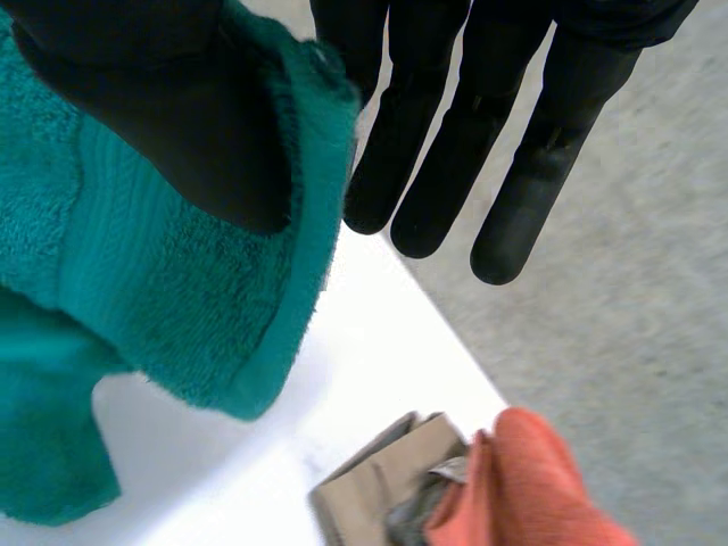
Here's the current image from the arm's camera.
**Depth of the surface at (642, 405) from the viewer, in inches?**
24.3

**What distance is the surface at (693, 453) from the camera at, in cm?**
60.4

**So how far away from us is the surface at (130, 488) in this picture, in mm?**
264

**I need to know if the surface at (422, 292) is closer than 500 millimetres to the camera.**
No.

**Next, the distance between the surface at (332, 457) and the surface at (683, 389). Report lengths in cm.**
49.5

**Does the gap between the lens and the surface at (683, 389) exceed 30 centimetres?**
Yes.

